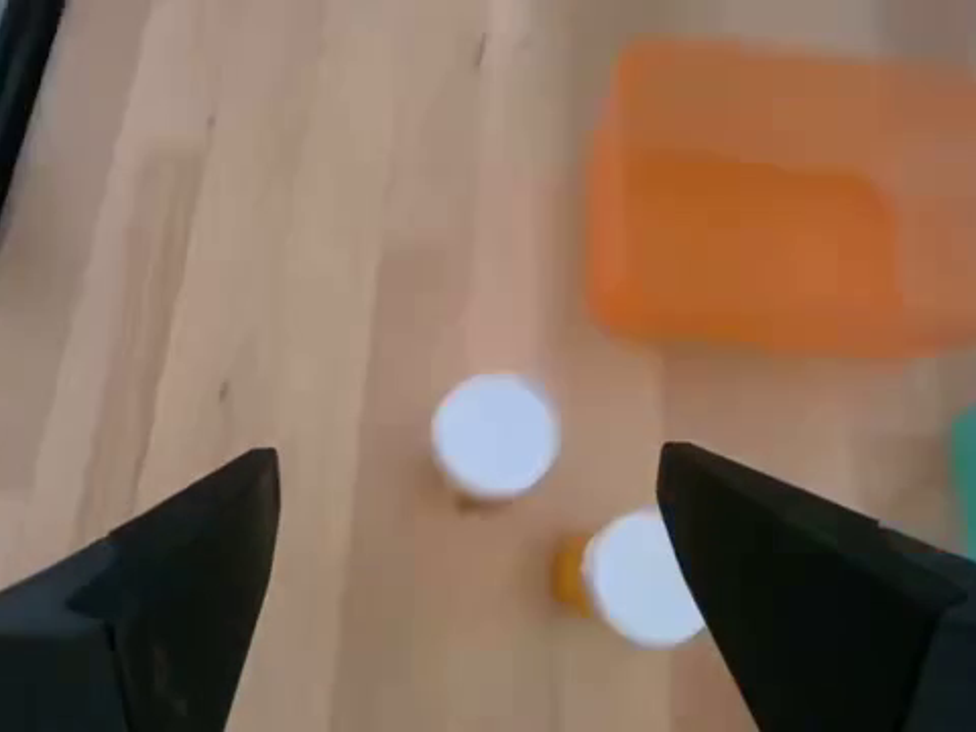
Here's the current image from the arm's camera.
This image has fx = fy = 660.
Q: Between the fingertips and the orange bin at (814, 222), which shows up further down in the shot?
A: the fingertips
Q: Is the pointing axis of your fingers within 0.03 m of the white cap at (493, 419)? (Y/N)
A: N
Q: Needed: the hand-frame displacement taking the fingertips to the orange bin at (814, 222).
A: 0.202 m to the right, 0.005 m up and 0.257 m forward
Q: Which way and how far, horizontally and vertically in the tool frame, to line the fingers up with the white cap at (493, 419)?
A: 0.017 m to the right and 0.046 m down
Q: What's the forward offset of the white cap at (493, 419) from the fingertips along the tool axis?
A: about 0.119 m
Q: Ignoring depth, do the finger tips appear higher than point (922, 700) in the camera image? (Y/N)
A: Y
